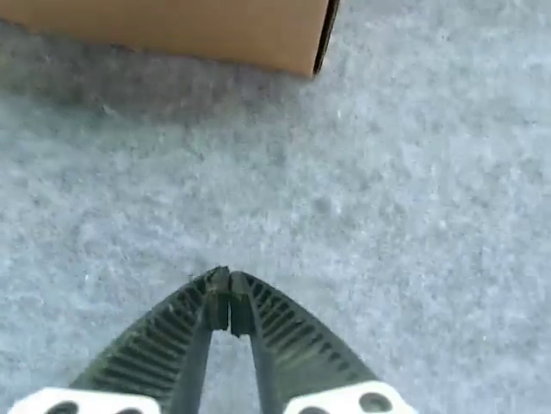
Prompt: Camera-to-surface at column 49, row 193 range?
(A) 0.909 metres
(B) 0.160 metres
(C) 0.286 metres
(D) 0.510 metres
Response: (B) 0.160 metres

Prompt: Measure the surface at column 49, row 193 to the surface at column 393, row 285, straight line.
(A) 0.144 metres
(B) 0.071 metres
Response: (A) 0.144 metres

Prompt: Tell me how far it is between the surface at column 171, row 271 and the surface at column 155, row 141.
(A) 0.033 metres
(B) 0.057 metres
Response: (B) 0.057 metres

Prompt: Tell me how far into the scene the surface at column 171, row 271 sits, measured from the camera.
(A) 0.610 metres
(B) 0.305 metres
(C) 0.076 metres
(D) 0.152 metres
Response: (D) 0.152 metres

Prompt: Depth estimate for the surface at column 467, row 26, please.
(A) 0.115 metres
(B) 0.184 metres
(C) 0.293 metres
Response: (B) 0.184 metres

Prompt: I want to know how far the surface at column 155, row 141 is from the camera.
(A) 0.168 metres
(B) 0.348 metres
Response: (A) 0.168 metres

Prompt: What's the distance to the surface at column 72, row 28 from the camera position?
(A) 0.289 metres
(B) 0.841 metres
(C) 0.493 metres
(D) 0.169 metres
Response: (D) 0.169 metres

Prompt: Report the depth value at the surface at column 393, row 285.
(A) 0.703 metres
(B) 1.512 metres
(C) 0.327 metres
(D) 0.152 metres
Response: (D) 0.152 metres

